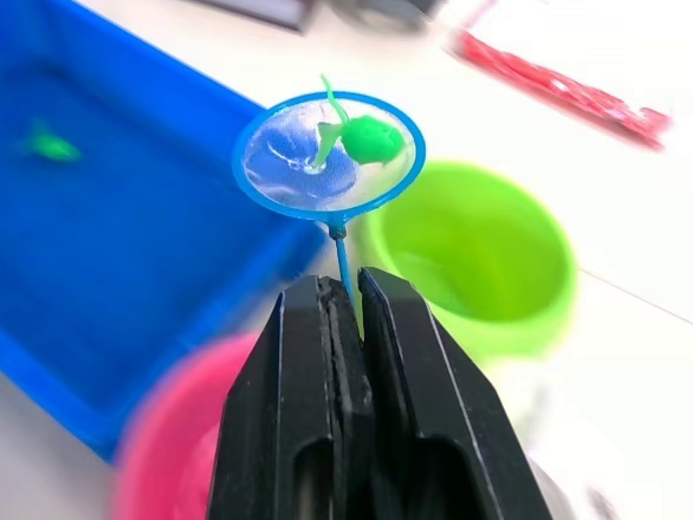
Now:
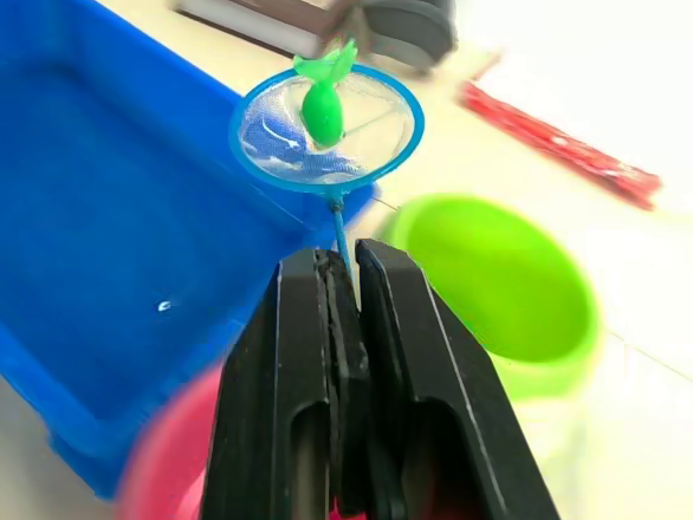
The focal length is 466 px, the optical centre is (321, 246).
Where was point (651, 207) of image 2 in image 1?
[659, 147]
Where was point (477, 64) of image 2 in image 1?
[470, 8]
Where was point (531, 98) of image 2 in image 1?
[531, 41]
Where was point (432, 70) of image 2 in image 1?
[422, 21]
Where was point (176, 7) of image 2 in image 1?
out of view
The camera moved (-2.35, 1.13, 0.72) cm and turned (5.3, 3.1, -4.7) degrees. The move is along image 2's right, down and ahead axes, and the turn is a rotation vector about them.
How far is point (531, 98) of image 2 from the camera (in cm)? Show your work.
Same point in image 1: (531, 41)
Lens distortion: small
Without the rotation = (531, 41) rotated by (-5.3, -3.1, 4.7) degrees = (508, 110)
Shift in x = 508 - 531 = -23 px
Pixels from centre = 508 - 321 = 187 px
Depth = (focal length × move right - pixels from centre × move ahead) / shift = (466 × (-2.35) - 187 × 0.72) / (-23) = (-1095.1 - 134.64) / (-23) = -1229.74 / (-23) = 53.5 cm
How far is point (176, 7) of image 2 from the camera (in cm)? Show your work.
Same point in image 1: out of view, so can't triangulate
Depth by eye ≈ 48.7 cm
